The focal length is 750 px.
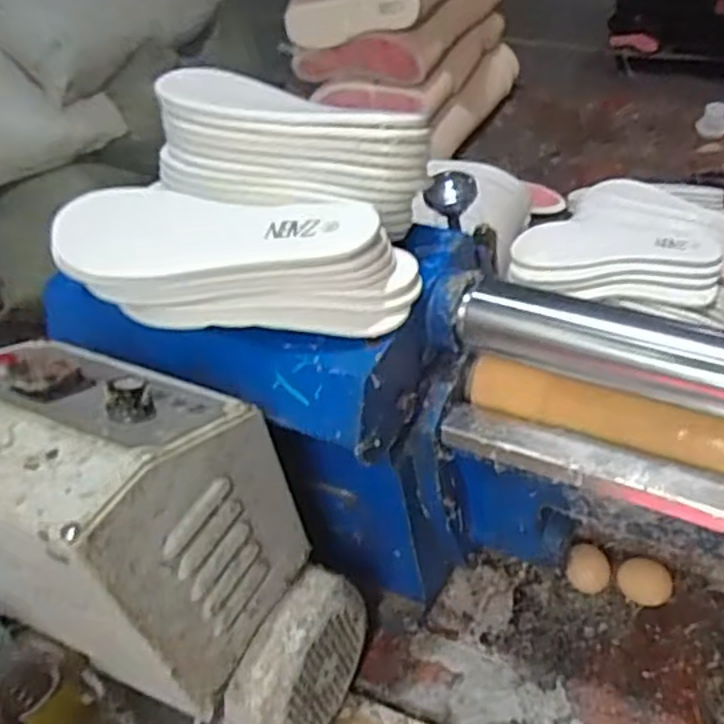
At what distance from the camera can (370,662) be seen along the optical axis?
0.667 metres

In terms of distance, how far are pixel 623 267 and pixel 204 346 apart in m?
0.475

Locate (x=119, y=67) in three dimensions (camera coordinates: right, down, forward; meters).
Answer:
(-0.661, -0.814, 2.248)

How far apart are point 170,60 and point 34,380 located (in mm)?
2141

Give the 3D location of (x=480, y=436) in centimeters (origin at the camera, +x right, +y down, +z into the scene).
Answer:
(8.6, 5.4, 52.5)

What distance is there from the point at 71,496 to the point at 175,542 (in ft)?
0.217

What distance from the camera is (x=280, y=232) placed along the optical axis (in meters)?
0.471

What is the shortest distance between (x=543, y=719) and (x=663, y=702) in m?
0.102

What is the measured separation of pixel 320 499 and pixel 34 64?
6.307ft

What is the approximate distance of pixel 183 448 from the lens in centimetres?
42.4

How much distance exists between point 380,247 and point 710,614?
458 mm

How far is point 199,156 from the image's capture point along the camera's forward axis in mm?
552

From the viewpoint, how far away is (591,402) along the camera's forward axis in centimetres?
51.3

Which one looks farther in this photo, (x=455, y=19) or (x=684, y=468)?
(x=455, y=19)

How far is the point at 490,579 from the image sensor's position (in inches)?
27.92

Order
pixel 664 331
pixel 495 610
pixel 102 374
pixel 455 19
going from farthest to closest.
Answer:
pixel 455 19
pixel 495 610
pixel 102 374
pixel 664 331

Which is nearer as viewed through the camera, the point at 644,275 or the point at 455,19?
the point at 644,275

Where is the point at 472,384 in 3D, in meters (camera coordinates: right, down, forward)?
(0.083, 0.017, 0.547)

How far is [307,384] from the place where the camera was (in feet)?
1.597

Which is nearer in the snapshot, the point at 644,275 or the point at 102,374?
the point at 102,374

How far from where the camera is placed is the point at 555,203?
116.4 cm

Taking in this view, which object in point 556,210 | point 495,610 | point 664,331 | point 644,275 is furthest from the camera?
point 556,210

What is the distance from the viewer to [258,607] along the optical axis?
53.2cm
